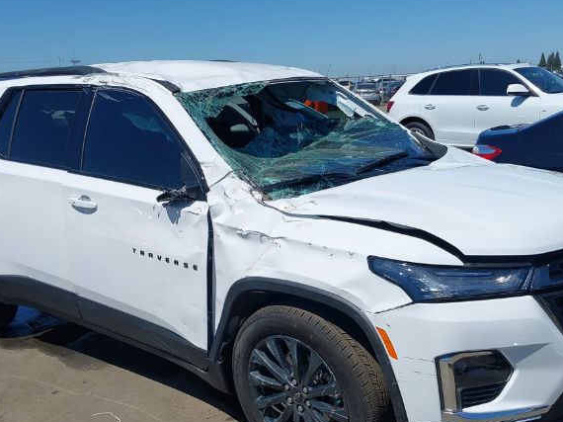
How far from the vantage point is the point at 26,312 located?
5.72 meters

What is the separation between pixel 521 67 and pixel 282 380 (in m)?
9.77

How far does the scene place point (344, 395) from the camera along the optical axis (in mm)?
2839

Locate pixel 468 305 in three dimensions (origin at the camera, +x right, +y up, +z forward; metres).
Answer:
(0.69, -0.35, 2.56)

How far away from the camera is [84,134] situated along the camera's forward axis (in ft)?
13.2

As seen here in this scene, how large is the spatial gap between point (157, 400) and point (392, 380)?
72.8 inches

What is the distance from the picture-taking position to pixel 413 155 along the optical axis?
396cm

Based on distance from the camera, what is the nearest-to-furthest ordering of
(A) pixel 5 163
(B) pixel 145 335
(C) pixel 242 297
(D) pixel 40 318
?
(C) pixel 242 297
(B) pixel 145 335
(A) pixel 5 163
(D) pixel 40 318

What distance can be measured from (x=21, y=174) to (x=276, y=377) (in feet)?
7.15

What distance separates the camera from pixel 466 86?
11949 mm

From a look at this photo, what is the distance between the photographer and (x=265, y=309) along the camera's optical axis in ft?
10.1

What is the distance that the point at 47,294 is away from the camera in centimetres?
431

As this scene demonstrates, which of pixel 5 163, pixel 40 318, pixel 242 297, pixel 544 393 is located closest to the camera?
pixel 544 393

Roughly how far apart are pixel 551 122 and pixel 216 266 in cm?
429

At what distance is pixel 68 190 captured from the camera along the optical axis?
13.1 ft

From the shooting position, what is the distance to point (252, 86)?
13.2 ft

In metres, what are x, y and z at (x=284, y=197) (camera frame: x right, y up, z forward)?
(0.02, 0.06, 3.21)

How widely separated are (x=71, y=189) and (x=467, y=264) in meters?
2.32

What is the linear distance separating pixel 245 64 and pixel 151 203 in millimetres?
1354

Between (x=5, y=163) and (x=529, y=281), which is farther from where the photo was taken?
(x=5, y=163)

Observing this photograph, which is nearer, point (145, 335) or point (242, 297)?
point (242, 297)

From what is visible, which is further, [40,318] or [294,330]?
[40,318]

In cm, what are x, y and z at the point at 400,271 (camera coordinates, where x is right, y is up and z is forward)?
(45, -23, 266)
